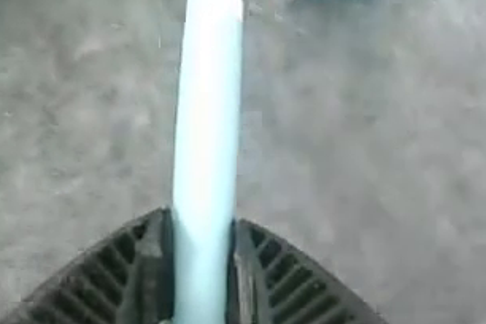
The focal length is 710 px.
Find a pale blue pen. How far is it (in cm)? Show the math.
Position in the image: (213, 29)
Opposite edges: (179, 80), (240, 85)
Span in pixels = sqrt((240 - 179)^2 + (85 - 80)^2) = 61 px
Actual span: about 1.1 cm
Distance = focal length * actual span / span in pixels = 710 * 1.1 / 61 = 12.8 cm
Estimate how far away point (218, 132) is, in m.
0.133
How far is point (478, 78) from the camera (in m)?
0.316
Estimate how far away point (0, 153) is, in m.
0.271
